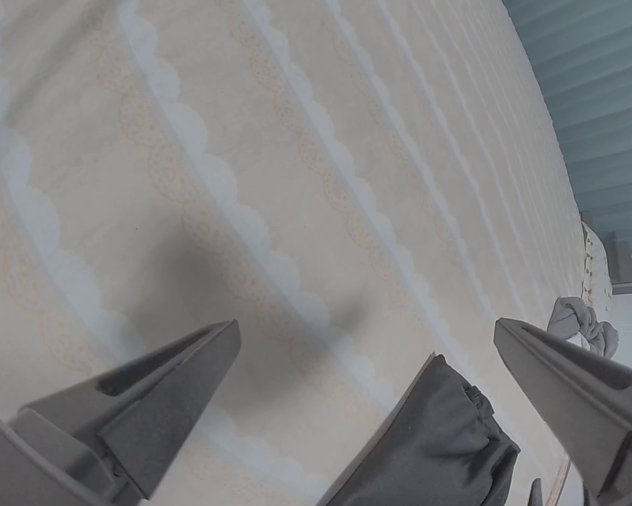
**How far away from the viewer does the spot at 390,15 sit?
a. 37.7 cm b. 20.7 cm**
b.

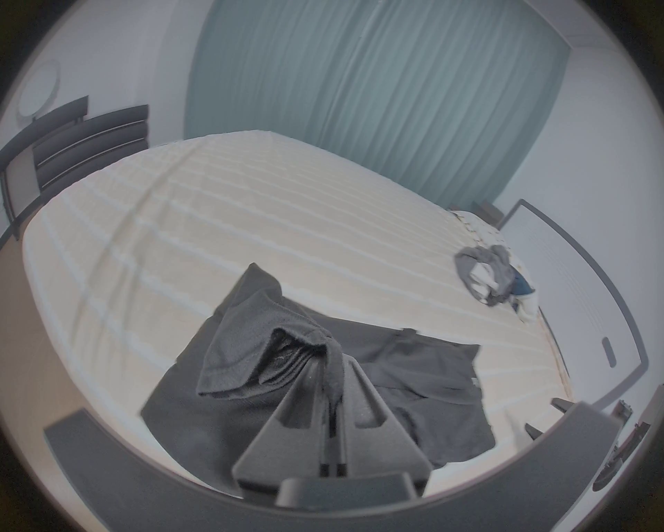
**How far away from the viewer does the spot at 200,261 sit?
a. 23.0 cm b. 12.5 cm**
a.

